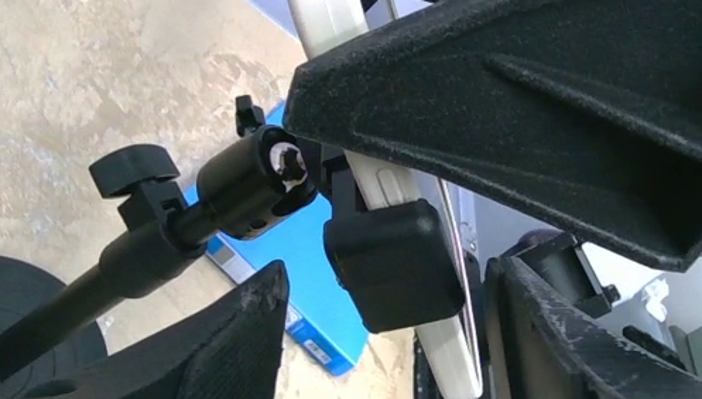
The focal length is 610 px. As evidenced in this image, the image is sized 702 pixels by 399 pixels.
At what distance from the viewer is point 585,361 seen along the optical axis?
8.3cm

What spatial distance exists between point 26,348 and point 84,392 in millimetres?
204

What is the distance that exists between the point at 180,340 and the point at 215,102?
0.400 metres

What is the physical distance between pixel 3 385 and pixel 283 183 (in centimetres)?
18.7

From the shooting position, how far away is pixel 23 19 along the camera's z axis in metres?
0.396

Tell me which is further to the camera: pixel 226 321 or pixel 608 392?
pixel 226 321

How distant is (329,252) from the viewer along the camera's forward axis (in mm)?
128

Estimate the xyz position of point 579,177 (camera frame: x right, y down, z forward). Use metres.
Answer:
(0.044, -0.004, 0.112)

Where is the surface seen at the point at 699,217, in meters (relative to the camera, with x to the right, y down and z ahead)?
(0.064, 0.003, 0.103)

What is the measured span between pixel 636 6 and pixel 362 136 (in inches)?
1.99

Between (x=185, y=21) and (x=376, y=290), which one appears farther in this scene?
(x=185, y=21)

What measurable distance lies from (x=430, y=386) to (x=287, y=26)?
14.78 inches

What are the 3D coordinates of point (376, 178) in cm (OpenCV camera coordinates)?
(0.6, -0.4, 12.5)

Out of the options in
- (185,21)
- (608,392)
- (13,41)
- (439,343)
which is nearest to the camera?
(608,392)

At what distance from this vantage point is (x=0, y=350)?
0.866ft

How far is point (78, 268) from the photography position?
0.345 meters

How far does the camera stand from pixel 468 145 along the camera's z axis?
108mm

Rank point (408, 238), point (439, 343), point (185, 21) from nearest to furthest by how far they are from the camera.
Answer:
point (408, 238) → point (439, 343) → point (185, 21)

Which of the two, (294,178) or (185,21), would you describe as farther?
(185,21)

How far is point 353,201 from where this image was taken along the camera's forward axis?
13.4 cm

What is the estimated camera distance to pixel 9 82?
36.9cm

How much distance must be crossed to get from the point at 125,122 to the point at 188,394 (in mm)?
355

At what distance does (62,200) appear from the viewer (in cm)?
35.8
